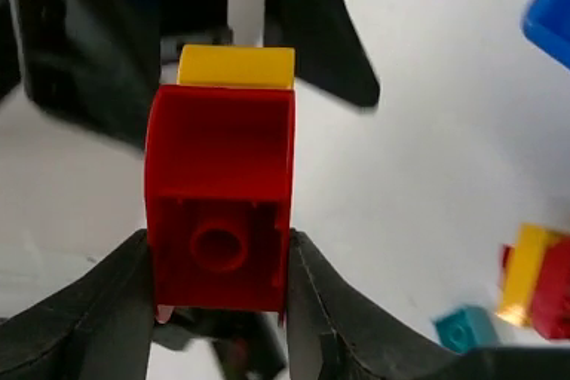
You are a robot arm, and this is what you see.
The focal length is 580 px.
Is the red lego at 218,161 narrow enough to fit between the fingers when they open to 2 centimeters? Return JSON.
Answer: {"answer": false}
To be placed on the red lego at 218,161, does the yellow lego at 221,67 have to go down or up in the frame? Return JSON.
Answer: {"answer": "down"}
